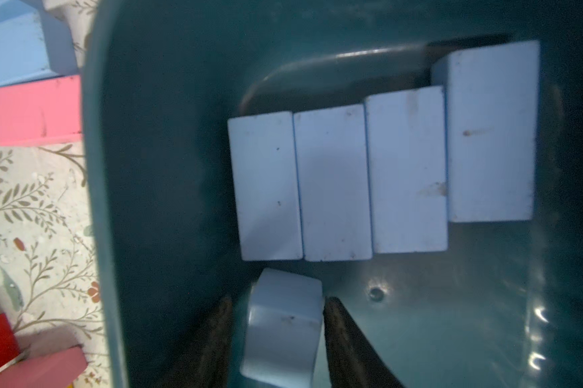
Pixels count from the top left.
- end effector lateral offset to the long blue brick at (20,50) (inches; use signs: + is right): -5.3
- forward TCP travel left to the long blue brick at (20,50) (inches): 2.7
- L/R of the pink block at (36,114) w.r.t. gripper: left
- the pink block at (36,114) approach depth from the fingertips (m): 0.056
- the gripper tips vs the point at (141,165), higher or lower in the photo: lower
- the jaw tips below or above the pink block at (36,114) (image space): below
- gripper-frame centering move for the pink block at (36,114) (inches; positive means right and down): [-5.0, -2.6]
